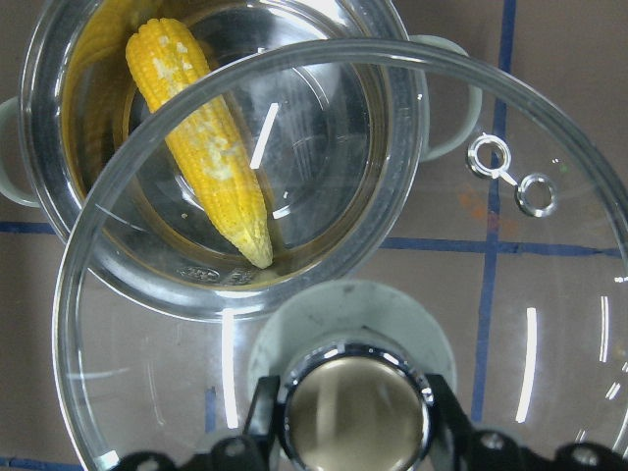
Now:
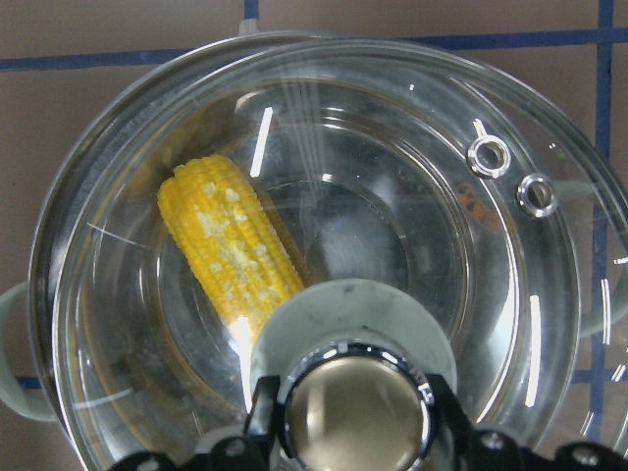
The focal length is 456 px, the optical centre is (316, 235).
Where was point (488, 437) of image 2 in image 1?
on the gripper
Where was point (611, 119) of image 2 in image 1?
[516, 23]
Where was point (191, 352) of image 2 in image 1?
[149, 184]
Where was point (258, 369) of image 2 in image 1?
moved
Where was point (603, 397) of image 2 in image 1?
[496, 264]
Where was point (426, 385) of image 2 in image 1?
moved
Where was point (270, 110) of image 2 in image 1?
out of view
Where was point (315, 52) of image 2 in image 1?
out of view
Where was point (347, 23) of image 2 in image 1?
out of view
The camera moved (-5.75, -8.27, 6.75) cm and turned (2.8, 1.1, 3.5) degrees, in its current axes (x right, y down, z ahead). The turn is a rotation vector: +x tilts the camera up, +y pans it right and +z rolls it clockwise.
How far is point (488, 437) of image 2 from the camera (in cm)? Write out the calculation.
Match in image 1: it moves with the camera, so can't triangulate
Depth by eye ≈ 11.1 cm
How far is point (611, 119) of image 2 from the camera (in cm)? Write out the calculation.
Match in image 1: (516, 23)
Lens distortion: small
Corrected for the turn = (516, 23) rotated by (-2.8, -1.1, -3.5) degrees = (489, 40)
Shift in x = 489 - 611 = -122 px
Pixels from centre = 489 - 316 = 173 px
Depth = (focal length * move right - pixels from centre * move ahead) / shift = (456 * (-5.75) - 173 * 6.75) / (-122) = (-2622 - 1167.75) / (-122) = -3789.75 / (-122) = 31.1 cm
